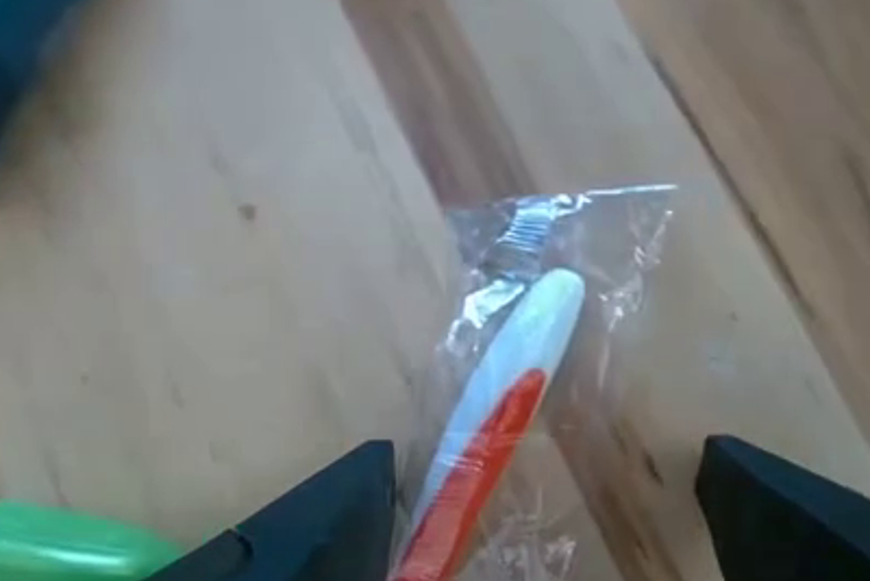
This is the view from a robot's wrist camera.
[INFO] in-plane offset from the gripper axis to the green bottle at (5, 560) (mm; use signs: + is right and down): [-74, +3]
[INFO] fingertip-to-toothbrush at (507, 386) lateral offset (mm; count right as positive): -9
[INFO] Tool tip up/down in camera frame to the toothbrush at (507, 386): up
